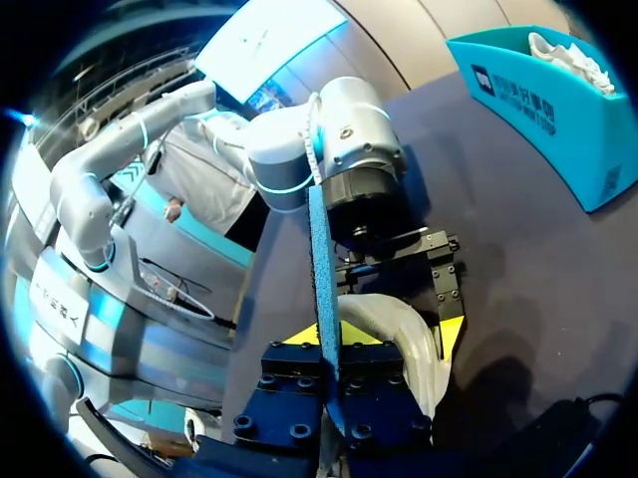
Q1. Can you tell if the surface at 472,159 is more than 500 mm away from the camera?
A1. No.

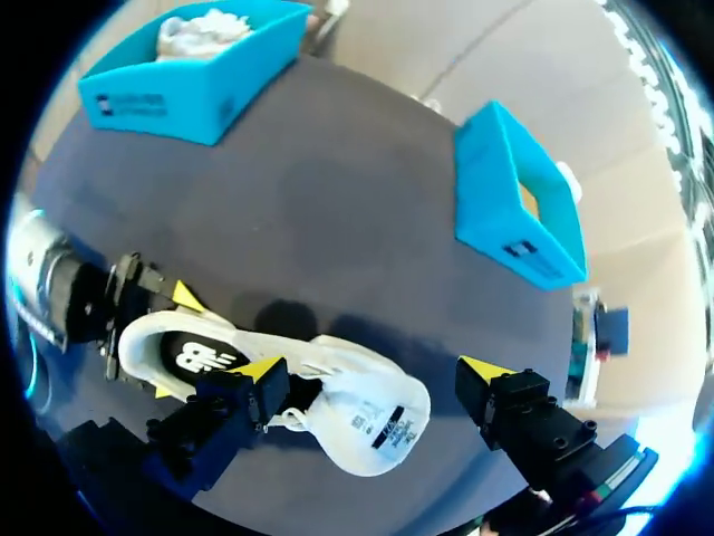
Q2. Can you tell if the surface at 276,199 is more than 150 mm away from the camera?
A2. Yes.

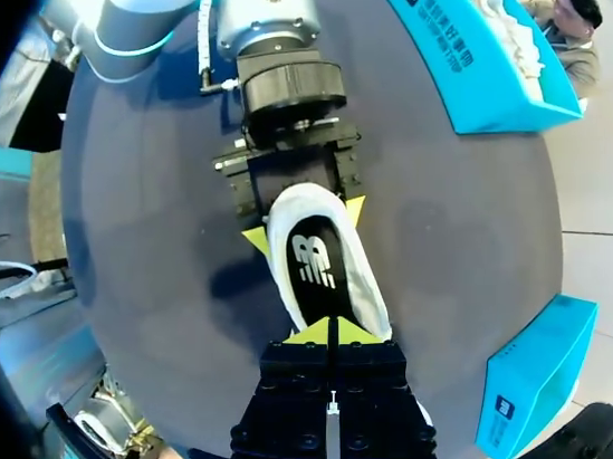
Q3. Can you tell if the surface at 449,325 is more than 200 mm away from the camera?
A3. Yes.

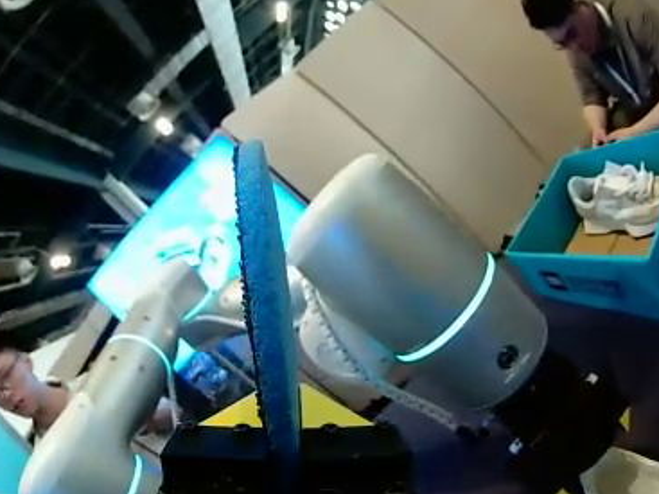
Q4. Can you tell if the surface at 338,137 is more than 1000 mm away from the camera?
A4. Yes.

